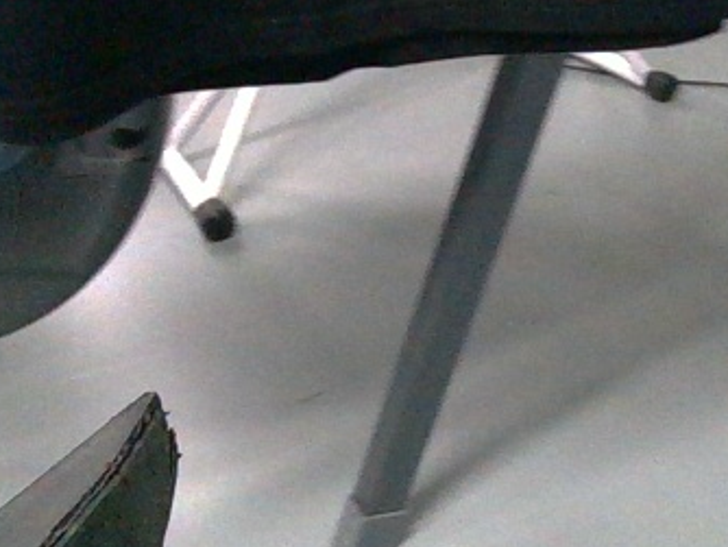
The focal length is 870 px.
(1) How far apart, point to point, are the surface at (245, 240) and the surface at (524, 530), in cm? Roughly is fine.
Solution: roughly 51 cm
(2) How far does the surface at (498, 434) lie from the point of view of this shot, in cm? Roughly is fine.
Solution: roughly 80 cm
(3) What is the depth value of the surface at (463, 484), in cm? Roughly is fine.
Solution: roughly 77 cm
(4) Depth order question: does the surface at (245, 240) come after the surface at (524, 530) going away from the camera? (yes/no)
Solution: yes
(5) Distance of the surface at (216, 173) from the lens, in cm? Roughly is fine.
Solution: roughly 112 cm
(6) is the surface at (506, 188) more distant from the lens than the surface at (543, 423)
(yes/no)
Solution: no
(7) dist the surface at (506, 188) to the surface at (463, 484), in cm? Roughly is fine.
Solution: roughly 34 cm
